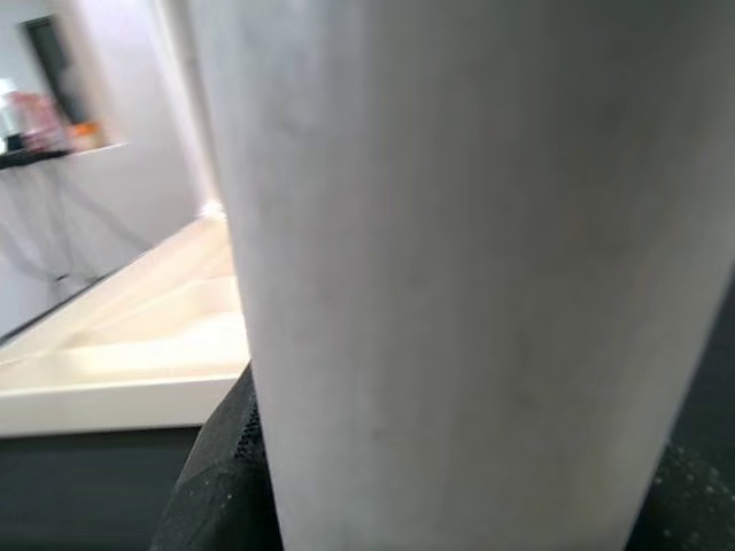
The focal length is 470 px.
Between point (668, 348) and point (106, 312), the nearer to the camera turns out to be point (668, 348).
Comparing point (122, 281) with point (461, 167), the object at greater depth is point (122, 281).
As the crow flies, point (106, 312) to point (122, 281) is 6.6 cm.
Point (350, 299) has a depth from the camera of 5.1 cm.
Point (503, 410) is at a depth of 5.3 cm.
